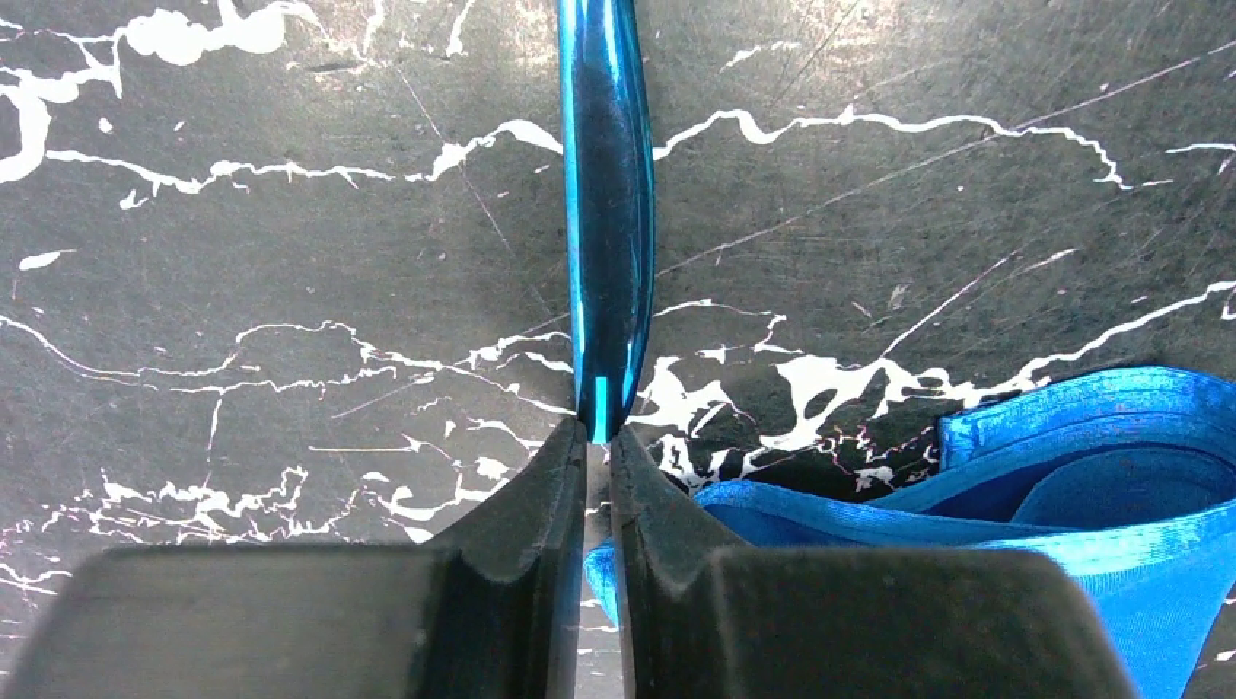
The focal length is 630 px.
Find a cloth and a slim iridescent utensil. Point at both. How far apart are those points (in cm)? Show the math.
Cloth: at (1088, 474), depth ≈ 15.2 cm
Slim iridescent utensil: at (607, 139), depth ≈ 11.7 cm
Gap across the image ≈ 13.6 cm
Depth gap = 15.2 − 11.7 = 3.5 cm
Straight-line distance = √(gap across the image² + depth gap²) = √(13.6² + 3.5²) = 14.0 cm
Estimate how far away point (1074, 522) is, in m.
0.149
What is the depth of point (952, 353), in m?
0.141
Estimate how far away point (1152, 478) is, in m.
0.146
